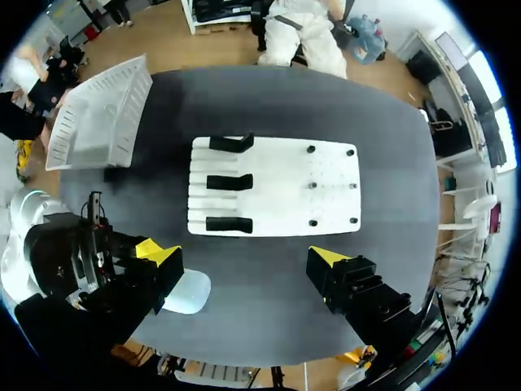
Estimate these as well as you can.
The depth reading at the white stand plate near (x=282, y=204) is 267mm.
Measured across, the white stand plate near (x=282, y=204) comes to 160mm.
